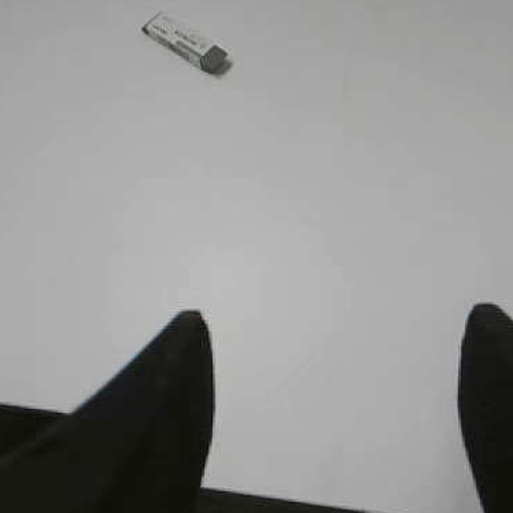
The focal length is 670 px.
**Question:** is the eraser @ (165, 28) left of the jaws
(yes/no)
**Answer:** yes

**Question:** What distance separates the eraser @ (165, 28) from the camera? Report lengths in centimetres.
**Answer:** approximately 42 centimetres

